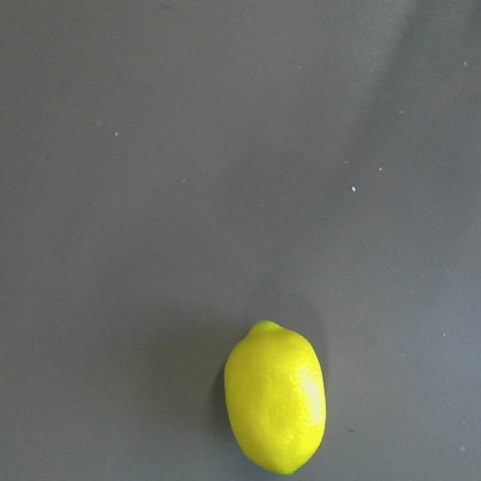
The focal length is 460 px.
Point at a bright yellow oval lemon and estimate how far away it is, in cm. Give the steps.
Pixel: (275, 393)
Edge pixels: (225, 400), (323, 393)
Apparent size = sqrt((323 - 225)**2 + (400 - 393)**2) = 98 px
Real size ~ 5.8 cm
Distance = focal length * real size / apparent size = 460 * 5.8 / 98 = 27.2 cm
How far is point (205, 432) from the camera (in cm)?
32.2
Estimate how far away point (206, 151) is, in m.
0.322
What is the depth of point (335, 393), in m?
0.325
